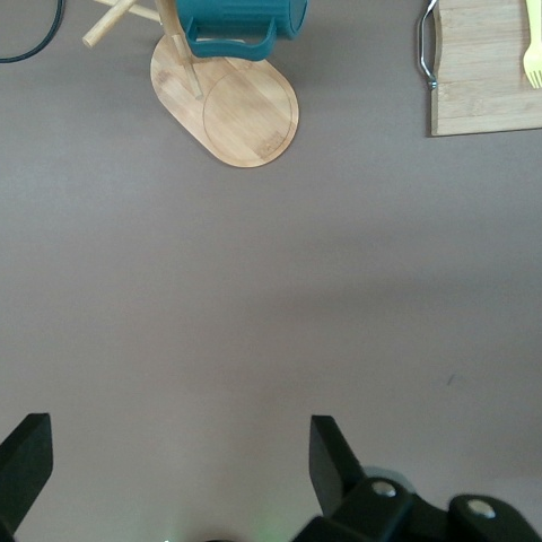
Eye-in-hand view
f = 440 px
(1) The cup at pixel (244, 23) is the target. How far do I shift sideways and vertically to align?
Solution: 41 millimetres right / 257 millimetres up
(2) Measured only along the gripper's pointing direction, how far away from the fingertips is the cup at pixel (244, 23)?
Solution: about 225 millimetres
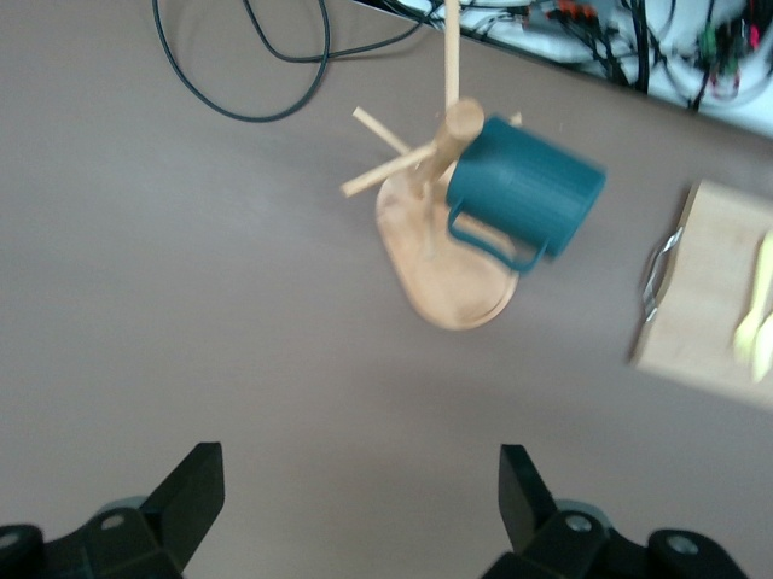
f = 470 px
(3) The cup at pixel (524, 193) is the target. How far do I shift sideways and vertically to align?
Solution: 104 millimetres right / 118 millimetres up
(4) Measured only along the gripper's pointing direction, how far away from the fingertips is the cup at pixel (524, 193)?
Solution: about 174 millimetres
